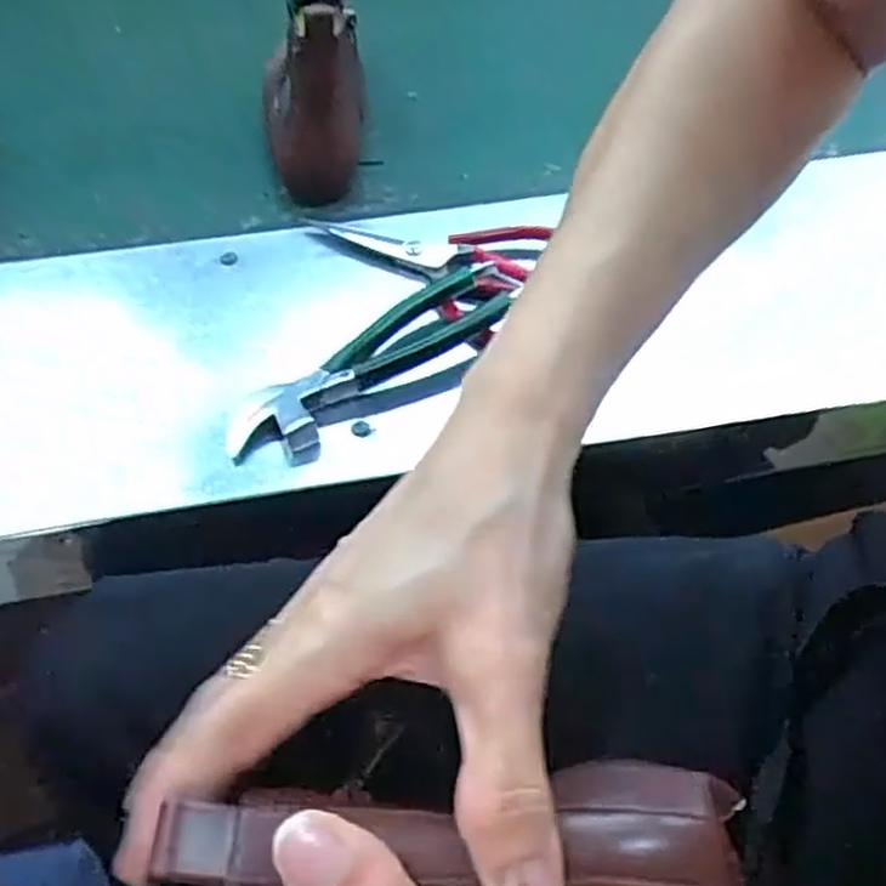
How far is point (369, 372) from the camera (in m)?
0.466
